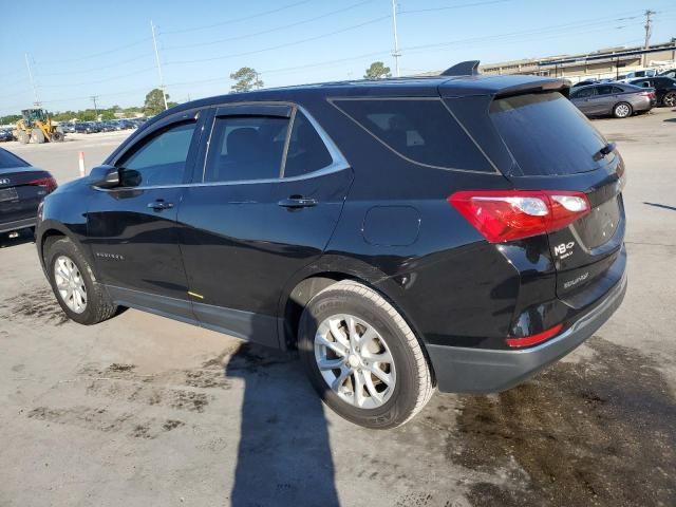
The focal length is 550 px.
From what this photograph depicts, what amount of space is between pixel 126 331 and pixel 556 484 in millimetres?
3499

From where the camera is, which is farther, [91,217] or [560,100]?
[91,217]

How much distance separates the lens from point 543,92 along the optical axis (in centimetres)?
301

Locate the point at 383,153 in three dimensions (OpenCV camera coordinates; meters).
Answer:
(0.23, -0.50, 2.73)

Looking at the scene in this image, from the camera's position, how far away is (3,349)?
4.38m

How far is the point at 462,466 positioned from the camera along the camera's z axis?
2.62m

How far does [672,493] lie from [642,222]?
496 cm

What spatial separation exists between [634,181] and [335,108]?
7.80 m

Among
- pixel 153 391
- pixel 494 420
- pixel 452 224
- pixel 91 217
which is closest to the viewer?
pixel 452 224

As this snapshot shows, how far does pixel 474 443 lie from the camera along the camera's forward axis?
9.12ft

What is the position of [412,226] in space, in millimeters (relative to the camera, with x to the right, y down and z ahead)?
(346, -125, 2535)

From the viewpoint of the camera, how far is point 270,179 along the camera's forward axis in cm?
315

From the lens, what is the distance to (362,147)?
9.20 ft

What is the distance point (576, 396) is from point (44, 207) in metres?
4.41

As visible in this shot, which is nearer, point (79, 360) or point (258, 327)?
point (258, 327)

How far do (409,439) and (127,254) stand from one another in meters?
2.47

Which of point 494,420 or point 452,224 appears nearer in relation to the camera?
point 452,224

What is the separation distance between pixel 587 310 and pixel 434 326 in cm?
77

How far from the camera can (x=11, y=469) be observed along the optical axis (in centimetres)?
284

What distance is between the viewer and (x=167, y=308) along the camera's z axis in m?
3.93

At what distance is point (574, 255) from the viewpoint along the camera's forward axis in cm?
254

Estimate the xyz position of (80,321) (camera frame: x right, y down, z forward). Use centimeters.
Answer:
(-224, 59, 474)

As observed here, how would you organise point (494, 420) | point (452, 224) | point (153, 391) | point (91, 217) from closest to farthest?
point (452, 224) → point (494, 420) → point (153, 391) → point (91, 217)
